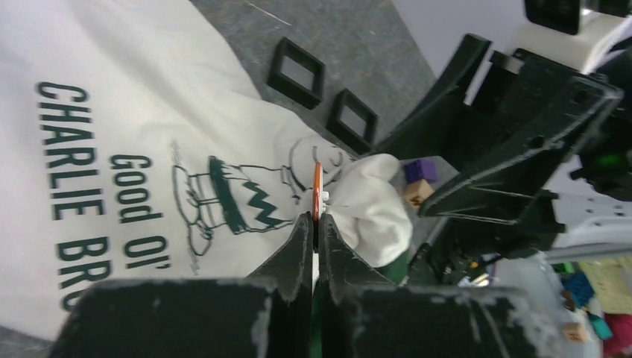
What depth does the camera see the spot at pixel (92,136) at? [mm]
243 mm

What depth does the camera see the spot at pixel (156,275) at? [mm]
242 mm

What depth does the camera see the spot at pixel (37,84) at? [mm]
229 mm

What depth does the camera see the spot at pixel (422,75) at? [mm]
657 mm

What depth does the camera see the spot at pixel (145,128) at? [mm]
275 mm

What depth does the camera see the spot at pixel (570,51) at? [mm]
203 mm

